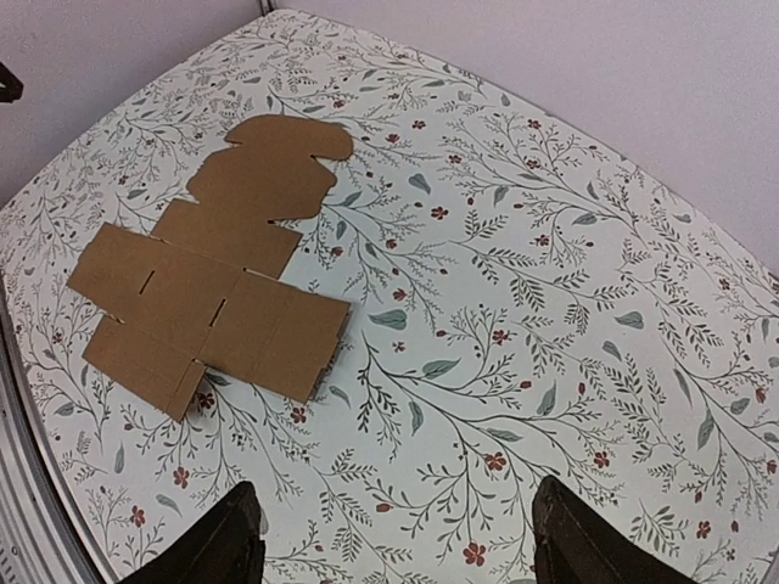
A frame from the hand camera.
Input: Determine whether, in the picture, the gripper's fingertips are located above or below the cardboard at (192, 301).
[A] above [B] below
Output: B
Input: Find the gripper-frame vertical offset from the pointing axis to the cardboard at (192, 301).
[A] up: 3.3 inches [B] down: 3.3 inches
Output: B
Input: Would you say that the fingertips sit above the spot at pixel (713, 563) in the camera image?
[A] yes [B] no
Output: A
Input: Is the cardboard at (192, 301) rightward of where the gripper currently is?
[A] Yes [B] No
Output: B
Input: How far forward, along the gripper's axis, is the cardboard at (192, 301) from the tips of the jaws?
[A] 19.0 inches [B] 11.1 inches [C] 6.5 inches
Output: B
